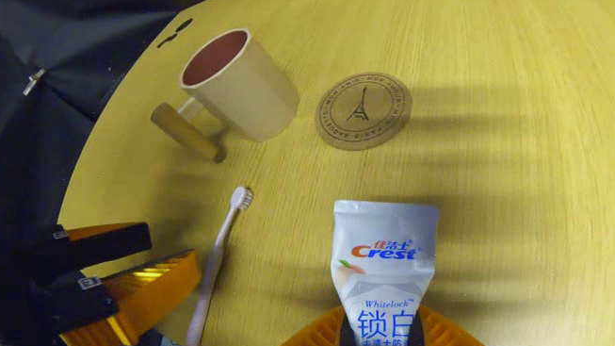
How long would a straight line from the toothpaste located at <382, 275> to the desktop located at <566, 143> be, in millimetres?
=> Roughly 188 millimeters in a straight line.
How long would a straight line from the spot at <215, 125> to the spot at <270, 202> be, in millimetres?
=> Roughly 153 millimeters in a straight line.
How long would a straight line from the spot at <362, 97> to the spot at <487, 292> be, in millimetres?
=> Roughly 214 millimeters in a straight line.
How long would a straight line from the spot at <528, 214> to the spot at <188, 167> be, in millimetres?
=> Roughly 350 millimeters in a straight line.
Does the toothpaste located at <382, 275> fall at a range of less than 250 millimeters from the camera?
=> Yep.
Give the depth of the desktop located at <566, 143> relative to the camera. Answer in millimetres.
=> 168 millimeters.
